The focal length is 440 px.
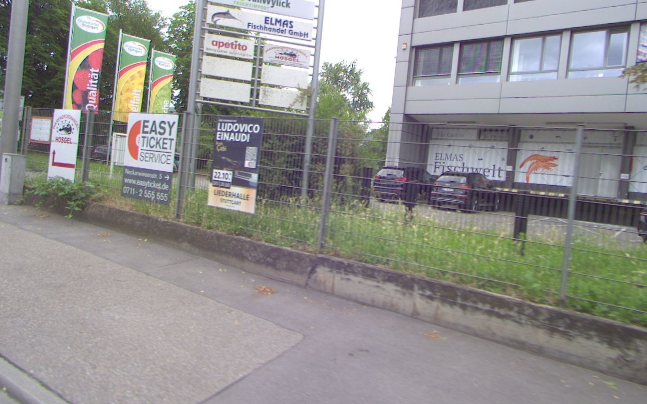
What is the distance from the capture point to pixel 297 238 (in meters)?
5.63

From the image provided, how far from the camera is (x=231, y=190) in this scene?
5.93m

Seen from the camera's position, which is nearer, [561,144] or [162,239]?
[162,239]

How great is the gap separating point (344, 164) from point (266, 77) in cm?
237

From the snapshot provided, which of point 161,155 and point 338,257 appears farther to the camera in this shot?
point 161,155

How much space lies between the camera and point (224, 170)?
5937mm

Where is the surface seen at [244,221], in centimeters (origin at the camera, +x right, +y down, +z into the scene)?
(-110, 27, 618)

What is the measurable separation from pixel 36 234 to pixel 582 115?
19.9 m

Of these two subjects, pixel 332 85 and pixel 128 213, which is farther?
pixel 332 85

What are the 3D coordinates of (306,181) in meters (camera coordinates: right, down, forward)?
(-0.30, -0.35, 7.76)

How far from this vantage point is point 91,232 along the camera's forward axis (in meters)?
6.80

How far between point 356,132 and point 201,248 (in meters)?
3.73

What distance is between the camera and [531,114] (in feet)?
65.0

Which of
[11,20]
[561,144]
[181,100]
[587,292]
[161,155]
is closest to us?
[587,292]

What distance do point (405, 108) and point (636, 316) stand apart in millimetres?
20540

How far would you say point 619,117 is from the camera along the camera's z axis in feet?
59.7

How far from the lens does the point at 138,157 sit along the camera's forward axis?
6.96m

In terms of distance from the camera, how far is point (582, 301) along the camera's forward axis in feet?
12.8

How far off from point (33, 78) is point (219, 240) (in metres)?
32.0

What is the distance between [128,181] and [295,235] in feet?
10.3

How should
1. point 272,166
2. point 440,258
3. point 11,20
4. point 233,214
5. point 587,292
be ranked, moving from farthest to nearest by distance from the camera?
point 11,20, point 272,166, point 233,214, point 440,258, point 587,292

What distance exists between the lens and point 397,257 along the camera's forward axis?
4933 millimetres

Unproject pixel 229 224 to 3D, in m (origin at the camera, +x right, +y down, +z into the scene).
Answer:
(-1.26, 0.28, 5.96)
